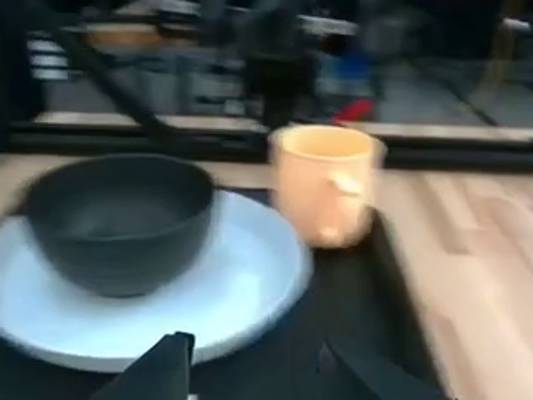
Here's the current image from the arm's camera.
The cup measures 8.7 cm across.
